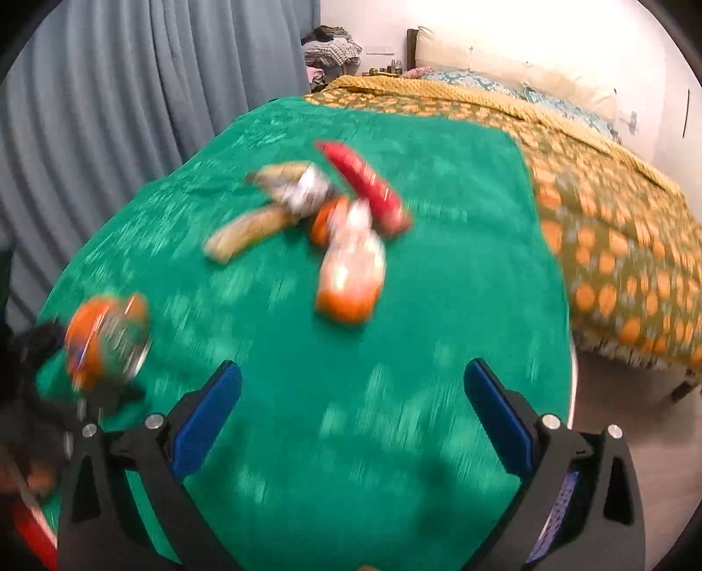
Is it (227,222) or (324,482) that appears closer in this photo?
(324,482)

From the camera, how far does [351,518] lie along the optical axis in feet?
0.324

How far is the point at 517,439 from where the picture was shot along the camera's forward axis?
62 millimetres

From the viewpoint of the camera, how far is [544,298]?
17.9cm

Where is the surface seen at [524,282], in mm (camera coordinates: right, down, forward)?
(147, -7, 195)

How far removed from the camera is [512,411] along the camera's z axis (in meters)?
0.070

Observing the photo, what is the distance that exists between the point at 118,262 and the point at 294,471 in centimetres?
32.6

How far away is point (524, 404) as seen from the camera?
0.072 meters

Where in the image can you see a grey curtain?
[110,110]

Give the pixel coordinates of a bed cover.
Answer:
(614, 197)

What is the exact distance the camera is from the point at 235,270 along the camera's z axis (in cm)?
22.2

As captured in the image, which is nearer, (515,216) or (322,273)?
(322,273)

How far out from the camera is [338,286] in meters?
0.162

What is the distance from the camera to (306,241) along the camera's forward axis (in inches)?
9.59

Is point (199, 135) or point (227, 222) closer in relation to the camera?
point (227, 222)

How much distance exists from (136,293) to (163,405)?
139 mm

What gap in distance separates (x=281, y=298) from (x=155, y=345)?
0.112 meters

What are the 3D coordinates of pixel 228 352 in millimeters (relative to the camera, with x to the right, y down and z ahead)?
(-83, 42, 168)

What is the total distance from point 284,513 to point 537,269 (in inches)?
10.37
